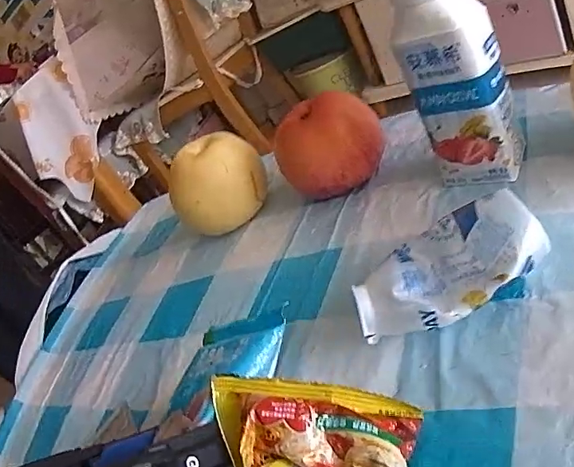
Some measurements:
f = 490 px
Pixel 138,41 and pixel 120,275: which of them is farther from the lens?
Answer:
Pixel 138,41, I'd say.
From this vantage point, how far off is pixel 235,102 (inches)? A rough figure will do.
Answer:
Estimated at 58 inches.
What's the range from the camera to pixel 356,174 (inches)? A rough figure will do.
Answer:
About 13 inches.
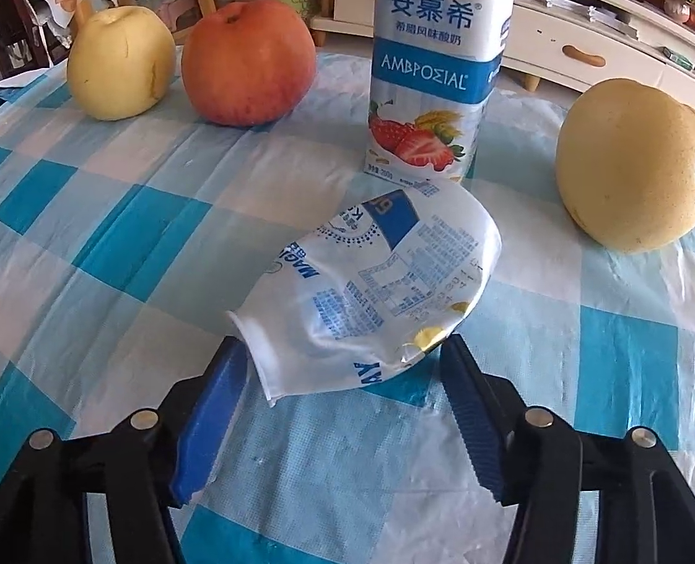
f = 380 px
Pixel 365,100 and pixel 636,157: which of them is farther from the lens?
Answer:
Pixel 365,100, I'd say.
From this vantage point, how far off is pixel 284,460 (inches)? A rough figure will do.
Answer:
Estimated at 4 inches.
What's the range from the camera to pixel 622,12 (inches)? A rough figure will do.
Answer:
About 28 inches.
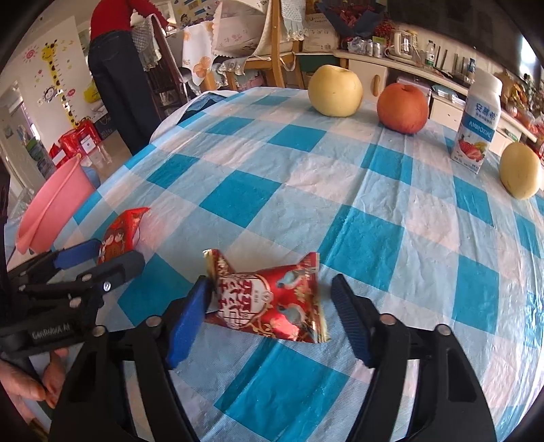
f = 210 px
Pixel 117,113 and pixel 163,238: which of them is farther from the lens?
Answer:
Pixel 117,113, I'd say.
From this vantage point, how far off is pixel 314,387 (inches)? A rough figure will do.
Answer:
Estimated at 3 inches.
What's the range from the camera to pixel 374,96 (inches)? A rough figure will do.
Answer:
About 40 inches.
